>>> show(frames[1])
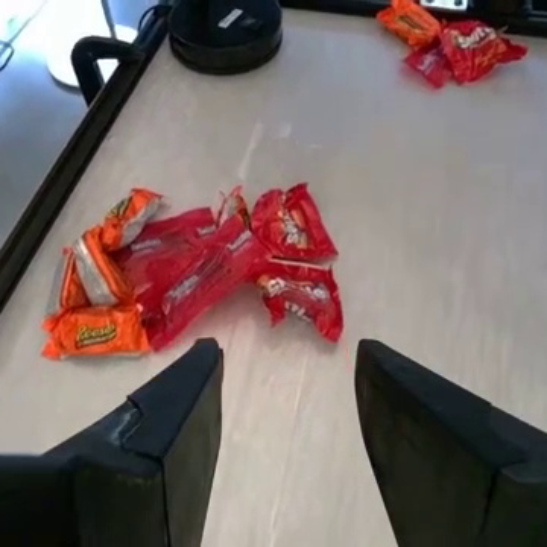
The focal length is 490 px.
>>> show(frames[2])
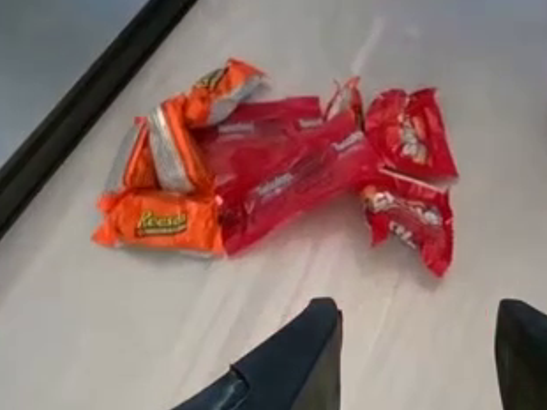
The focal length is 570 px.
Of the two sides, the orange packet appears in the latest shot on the left.
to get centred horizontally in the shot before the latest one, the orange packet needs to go right.
